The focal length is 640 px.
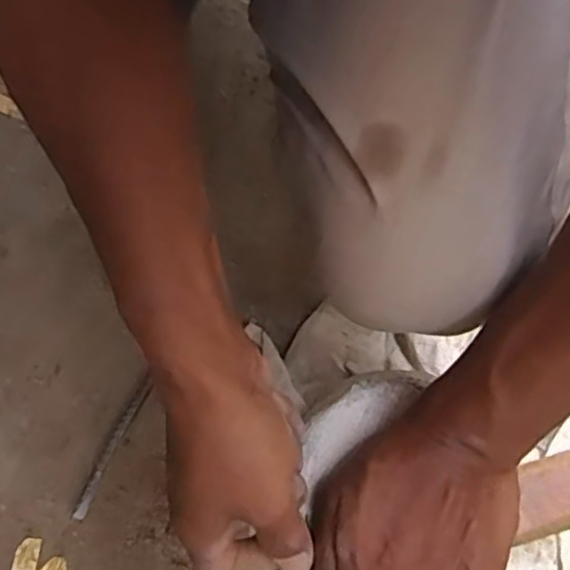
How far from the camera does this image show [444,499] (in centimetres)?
30.9

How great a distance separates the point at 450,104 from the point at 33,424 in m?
0.37

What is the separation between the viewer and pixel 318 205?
310 mm

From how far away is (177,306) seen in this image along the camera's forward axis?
10.21 inches

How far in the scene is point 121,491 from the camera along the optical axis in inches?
18.29

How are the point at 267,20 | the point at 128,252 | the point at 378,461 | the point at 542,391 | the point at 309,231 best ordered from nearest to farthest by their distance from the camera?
the point at 128,252, the point at 542,391, the point at 378,461, the point at 267,20, the point at 309,231

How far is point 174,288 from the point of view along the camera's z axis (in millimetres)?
258

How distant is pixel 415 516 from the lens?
0.31 meters

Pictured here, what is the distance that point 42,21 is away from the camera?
9.24 inches

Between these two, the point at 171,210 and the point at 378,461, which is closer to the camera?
the point at 171,210

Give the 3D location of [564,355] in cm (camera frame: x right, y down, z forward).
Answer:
(10.9, 2.8, 26.4)

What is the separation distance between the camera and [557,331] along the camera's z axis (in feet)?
0.85

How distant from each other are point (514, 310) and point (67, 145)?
7.68 inches

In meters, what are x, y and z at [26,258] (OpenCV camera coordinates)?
(-0.216, -0.022, 0.519)

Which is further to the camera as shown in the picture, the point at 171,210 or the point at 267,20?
the point at 267,20

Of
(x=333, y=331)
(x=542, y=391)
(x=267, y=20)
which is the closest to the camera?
(x=542, y=391)

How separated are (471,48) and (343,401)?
7.48 inches

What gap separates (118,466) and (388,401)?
0.22 meters

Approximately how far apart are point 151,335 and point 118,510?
0.26 m

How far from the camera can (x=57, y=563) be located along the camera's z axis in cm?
44.2

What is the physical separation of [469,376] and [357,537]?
9.1cm

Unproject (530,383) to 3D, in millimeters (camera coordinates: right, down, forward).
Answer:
(101, 41, 277)
